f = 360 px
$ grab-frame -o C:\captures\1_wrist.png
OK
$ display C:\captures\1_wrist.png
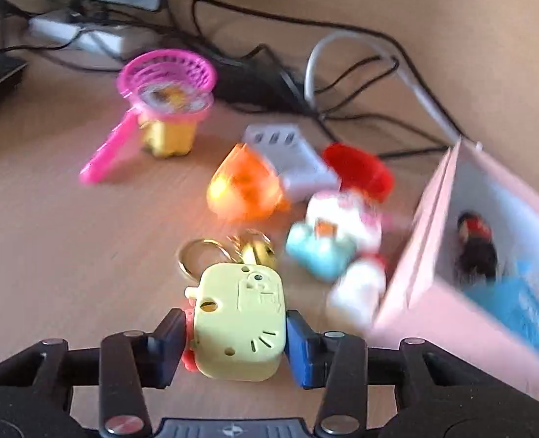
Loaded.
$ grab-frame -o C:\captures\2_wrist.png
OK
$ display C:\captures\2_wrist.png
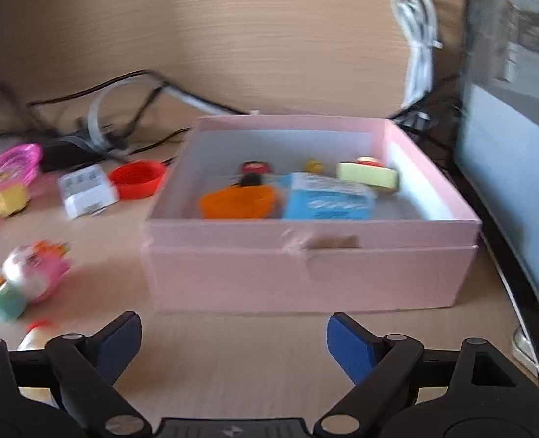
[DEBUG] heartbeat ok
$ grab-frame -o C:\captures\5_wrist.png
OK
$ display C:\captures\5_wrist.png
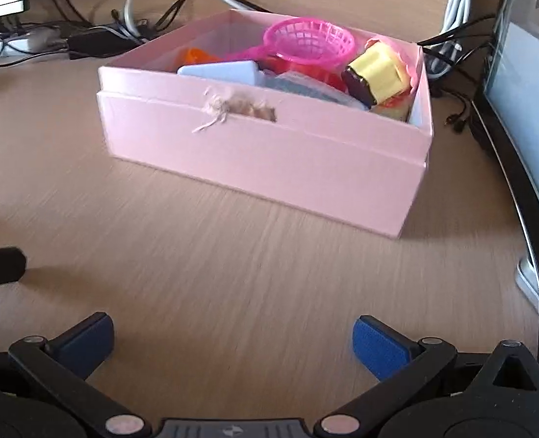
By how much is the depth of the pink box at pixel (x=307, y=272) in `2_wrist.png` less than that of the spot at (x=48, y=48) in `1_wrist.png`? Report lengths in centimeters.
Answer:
15 cm.
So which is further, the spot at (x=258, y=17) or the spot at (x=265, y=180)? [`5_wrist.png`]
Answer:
The spot at (x=258, y=17).
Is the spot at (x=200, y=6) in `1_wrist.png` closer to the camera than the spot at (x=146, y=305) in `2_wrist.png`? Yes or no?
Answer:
No.
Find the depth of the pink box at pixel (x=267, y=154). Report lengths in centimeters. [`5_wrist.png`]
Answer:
19 cm.
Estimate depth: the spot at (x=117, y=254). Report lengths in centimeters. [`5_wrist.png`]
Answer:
18 cm.
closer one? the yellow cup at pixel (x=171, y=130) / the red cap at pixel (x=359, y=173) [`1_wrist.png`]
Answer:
The yellow cup.
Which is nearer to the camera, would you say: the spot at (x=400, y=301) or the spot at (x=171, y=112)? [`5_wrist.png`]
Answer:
The spot at (x=400, y=301).
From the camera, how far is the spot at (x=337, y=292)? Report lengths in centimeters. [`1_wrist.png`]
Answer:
19 cm.
